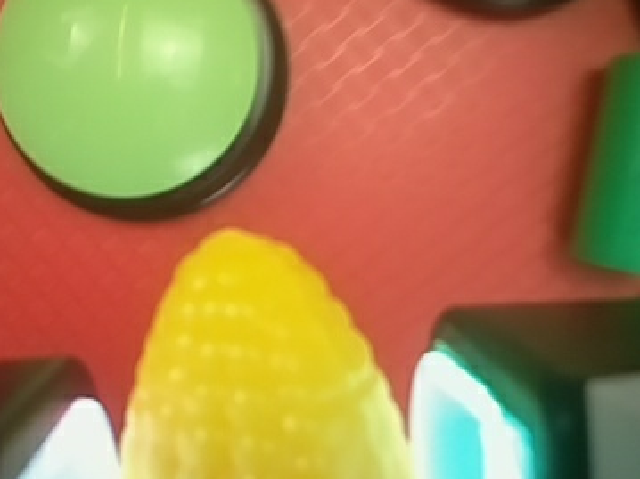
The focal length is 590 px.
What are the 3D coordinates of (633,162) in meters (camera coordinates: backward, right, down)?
(-0.165, 0.086, -0.021)

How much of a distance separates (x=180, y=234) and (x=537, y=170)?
111mm

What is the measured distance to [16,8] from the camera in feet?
0.450

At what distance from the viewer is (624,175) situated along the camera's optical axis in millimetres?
166

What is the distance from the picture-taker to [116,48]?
0.138 m

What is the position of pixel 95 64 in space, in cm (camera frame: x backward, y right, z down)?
(-13.8, -5.5, -4.3)

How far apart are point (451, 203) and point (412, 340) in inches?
1.74

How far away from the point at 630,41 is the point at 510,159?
2.08 inches

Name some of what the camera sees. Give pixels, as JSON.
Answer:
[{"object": "toy corn cob", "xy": [259, 449]}]

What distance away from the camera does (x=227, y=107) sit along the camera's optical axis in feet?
0.467

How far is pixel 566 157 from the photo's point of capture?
18.5 cm

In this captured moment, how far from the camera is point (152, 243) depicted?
0.178 metres

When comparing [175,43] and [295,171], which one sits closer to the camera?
[175,43]

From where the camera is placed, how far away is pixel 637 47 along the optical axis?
0.182 meters

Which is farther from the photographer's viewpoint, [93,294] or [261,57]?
[93,294]

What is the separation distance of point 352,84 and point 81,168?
3.27 inches

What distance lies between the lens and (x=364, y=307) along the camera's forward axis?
7.32 inches
